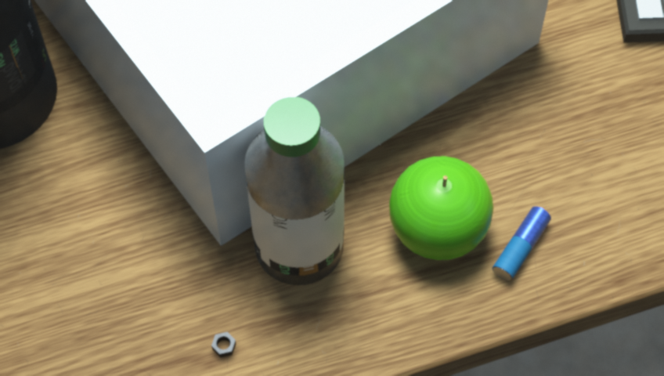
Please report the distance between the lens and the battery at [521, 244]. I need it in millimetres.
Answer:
859
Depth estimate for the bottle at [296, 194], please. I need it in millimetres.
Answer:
763
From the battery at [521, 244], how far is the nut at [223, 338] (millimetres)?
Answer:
192
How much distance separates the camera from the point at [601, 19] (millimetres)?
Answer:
954
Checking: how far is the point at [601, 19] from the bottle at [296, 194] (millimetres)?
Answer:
304
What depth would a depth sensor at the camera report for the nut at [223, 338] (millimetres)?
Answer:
842
